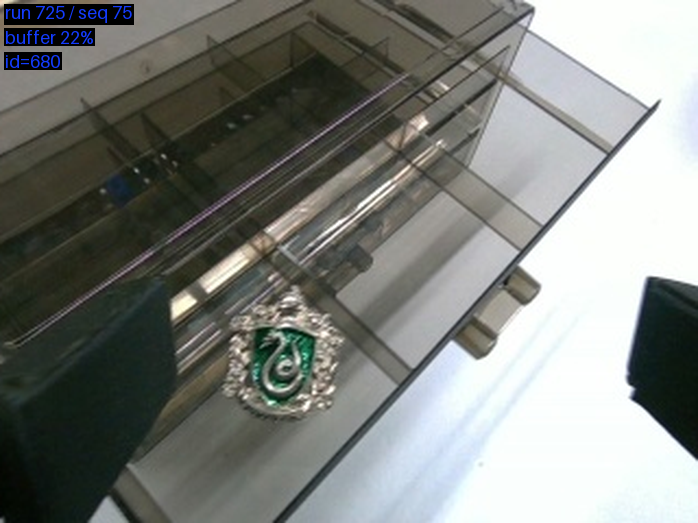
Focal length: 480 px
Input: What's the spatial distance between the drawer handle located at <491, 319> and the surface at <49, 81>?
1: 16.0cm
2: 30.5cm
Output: 2
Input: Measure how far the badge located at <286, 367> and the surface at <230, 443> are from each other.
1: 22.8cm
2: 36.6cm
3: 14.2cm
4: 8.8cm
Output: 4
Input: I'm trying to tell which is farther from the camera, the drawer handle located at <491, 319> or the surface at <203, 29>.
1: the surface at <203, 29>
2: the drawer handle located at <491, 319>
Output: 1
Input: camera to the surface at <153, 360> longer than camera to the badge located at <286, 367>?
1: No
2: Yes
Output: 1
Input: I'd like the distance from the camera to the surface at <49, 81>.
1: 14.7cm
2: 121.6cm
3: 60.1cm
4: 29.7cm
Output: 4
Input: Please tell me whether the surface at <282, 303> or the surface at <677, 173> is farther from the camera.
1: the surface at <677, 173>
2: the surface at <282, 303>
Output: 1
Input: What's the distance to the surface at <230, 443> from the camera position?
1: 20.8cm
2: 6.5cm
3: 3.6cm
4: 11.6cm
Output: 1
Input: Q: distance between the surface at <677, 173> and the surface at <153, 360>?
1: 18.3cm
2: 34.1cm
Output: 2
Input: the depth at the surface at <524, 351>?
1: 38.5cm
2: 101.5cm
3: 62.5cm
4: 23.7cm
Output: 4
